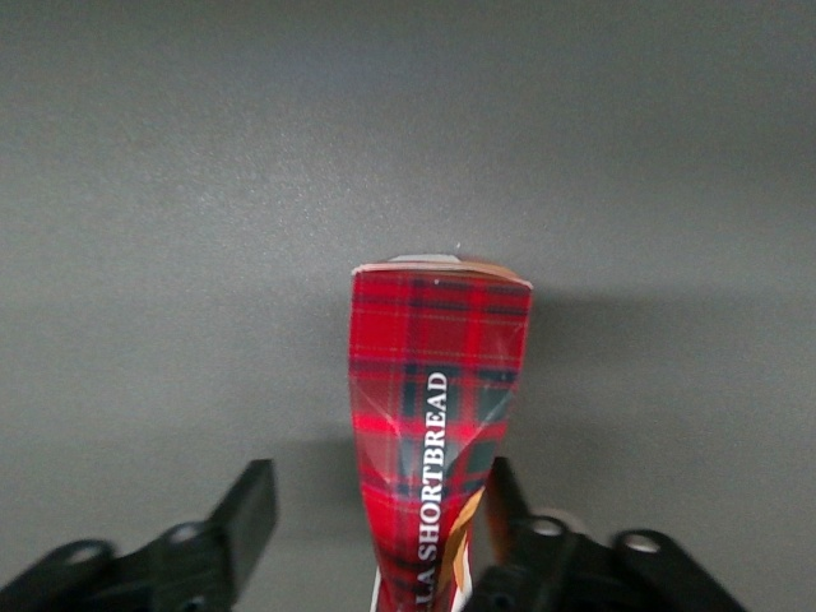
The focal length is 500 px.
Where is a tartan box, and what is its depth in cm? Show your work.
Location: (440, 370)
Endpoints: (354, 430), (502, 437)
Apparent size = sqrt((502 - 354)**2 + (437 - 430)**2) = 148 px
Physical size ~ 3.6 cm
Depth = focal length * physical size / apparent size = 500 * 3.6 / 148 = 12.2 cm
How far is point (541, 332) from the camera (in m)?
0.22
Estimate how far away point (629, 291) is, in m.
0.22
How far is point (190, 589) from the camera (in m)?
0.09
